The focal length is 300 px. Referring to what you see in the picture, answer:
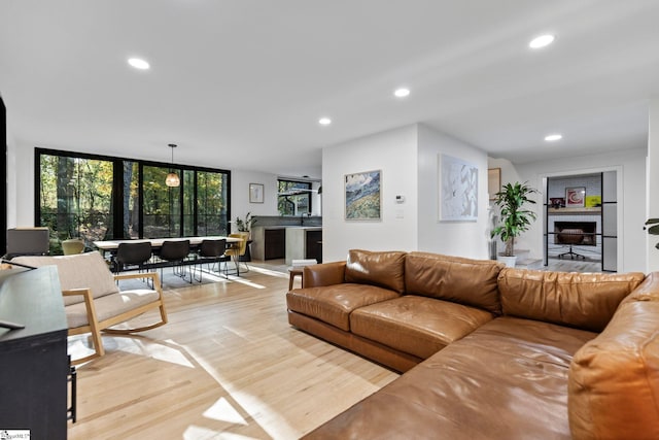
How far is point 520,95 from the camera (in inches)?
126

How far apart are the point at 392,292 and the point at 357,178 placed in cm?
243

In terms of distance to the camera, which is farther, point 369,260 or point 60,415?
point 369,260

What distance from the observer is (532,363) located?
145 centimetres

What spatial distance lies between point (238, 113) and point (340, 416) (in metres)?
3.57

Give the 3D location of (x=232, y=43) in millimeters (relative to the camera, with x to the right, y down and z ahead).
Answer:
(-728, -1317, 2273)

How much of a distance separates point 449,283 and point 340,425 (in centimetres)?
175

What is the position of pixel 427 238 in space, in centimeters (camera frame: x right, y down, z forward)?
(140, 26, 433)

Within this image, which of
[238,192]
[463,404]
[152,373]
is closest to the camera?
[463,404]

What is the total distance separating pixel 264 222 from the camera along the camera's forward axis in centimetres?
877

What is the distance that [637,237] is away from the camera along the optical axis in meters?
5.60

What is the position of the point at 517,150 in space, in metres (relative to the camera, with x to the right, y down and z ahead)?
(3.53, -1.29, 5.70)

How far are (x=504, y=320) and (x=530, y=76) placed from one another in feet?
7.27

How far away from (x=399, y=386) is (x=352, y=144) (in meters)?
4.22

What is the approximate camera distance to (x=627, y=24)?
203cm

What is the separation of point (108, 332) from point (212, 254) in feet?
8.37

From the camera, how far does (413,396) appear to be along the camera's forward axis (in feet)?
3.96

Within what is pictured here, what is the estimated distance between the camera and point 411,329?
2021 mm

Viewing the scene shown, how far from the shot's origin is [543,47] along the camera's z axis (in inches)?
91.4

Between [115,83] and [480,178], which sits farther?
[480,178]

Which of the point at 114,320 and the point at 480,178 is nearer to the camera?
the point at 114,320

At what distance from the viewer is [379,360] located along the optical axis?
225 cm

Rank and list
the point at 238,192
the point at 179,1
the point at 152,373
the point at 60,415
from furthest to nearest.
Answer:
the point at 238,192 > the point at 152,373 > the point at 179,1 > the point at 60,415
